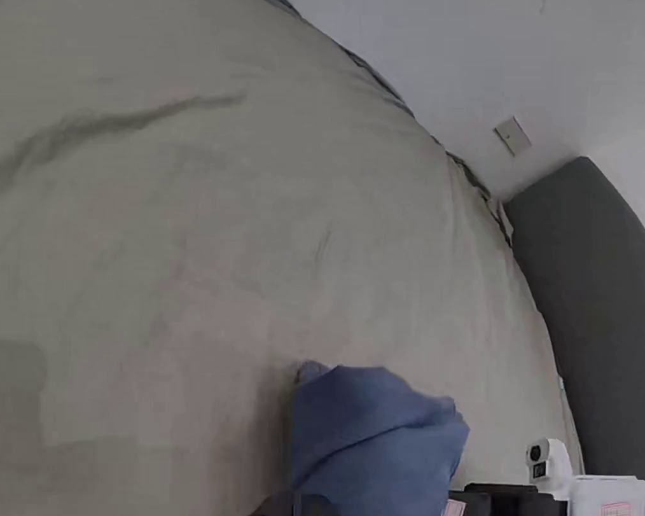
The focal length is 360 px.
**Question:** How far does the grey padded panel at (616, 368) lie from the point of view of this shot in centimetres?
**Answer:** 82 cm

**Question:** What's the depth to the spot at (210, 324) in centimetres?
**Answer:** 19 cm

**Question:** Camera-to-spot at (611, 403) range in centimetres?
**Answer:** 77 cm

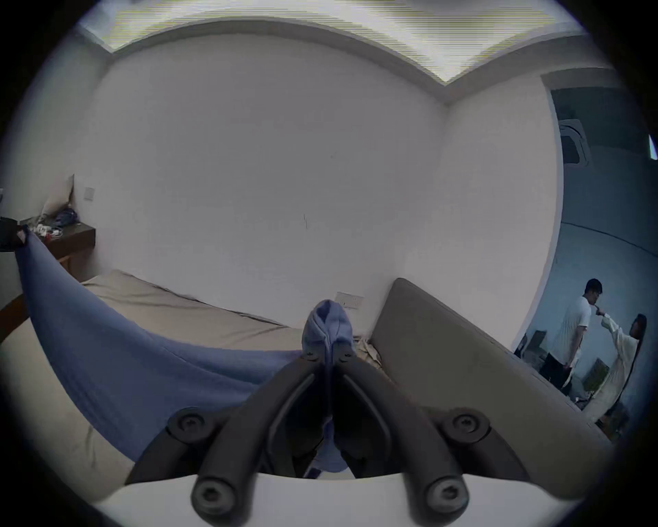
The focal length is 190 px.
**Question:** How far does the headboard at (446, 341) lie from the point of view of this shot in centimetres?
**Answer:** 67 cm

**Question:** What's the depth to the spot at (279, 332) in centimetres?
**Answer:** 108 cm

**Question:** Camera-to-spot at (374, 209) range in centimetres?
**Answer:** 108 cm

